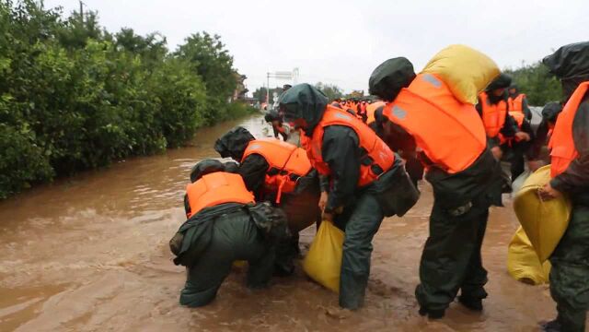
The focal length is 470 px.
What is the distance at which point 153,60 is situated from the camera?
2294 cm

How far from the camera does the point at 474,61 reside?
2.89m

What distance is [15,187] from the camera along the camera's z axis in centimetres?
710

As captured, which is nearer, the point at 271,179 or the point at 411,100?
the point at 411,100

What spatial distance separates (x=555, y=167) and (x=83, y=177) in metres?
8.35

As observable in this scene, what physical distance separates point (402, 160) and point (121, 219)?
3911mm

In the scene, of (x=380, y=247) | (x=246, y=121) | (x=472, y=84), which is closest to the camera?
(x=472, y=84)

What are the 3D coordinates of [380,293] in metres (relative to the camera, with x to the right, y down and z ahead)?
(0.69, 1.02, 3.76)

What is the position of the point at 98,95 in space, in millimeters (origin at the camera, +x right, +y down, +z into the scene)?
(-3730, -1343, 8961)

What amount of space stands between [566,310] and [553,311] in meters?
0.78

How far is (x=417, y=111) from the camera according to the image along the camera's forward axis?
286 centimetres

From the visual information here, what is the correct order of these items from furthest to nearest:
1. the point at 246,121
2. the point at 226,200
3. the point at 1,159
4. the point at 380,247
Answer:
the point at 246,121 → the point at 1,159 → the point at 380,247 → the point at 226,200

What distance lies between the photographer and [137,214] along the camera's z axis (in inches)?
249

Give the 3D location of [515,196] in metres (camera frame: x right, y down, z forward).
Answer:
(1.41, 0.20, 2.98)

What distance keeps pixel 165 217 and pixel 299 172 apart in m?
2.84

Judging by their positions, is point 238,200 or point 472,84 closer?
point 472,84

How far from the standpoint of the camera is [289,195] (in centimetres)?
408

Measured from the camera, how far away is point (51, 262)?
4.48 m

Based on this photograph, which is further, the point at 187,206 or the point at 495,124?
the point at 495,124

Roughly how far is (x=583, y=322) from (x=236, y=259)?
87.0 inches

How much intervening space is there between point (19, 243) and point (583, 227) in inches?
205

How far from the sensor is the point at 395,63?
3115 mm

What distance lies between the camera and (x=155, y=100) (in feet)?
42.5
